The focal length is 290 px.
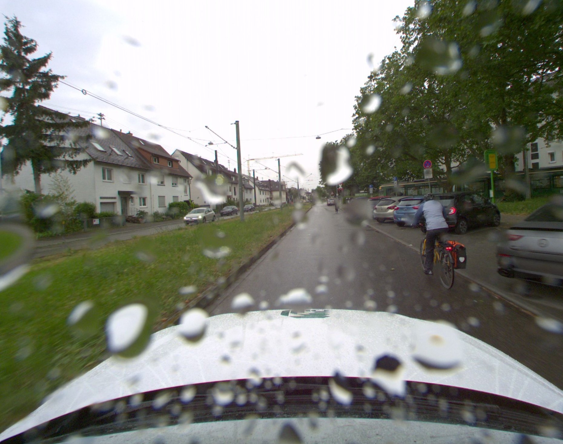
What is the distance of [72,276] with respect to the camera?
19.4 ft

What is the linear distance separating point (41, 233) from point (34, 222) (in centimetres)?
146

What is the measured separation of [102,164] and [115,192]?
10.6 feet

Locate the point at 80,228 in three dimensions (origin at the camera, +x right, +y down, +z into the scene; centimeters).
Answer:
(-1543, 38, 2379)

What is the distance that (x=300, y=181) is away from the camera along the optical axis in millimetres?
62258

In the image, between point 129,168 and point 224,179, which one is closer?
point 129,168

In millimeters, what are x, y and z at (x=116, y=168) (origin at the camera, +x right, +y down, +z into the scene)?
(-17449, -5632, 32001)

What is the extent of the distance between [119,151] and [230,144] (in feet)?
70.2

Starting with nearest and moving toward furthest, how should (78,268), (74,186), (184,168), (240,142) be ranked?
(78,268), (240,142), (74,186), (184,168)

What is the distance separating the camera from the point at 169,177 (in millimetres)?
43003

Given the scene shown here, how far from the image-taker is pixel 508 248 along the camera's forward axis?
4351 millimetres

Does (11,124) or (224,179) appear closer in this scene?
(11,124)

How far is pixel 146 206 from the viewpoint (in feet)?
123

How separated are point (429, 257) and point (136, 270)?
224 inches

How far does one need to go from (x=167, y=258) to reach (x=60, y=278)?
2.04 meters

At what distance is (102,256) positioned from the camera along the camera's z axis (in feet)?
24.4

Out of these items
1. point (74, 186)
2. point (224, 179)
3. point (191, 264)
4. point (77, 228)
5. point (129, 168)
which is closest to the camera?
point (191, 264)

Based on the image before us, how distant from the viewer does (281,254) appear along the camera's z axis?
28.6 feet

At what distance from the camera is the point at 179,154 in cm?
5686

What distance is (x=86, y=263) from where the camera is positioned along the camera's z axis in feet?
22.4

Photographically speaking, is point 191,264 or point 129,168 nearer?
point 191,264

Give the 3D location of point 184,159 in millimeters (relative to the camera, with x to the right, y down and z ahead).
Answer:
(-18461, -11883, 56725)

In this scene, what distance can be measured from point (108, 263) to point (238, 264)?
280 centimetres
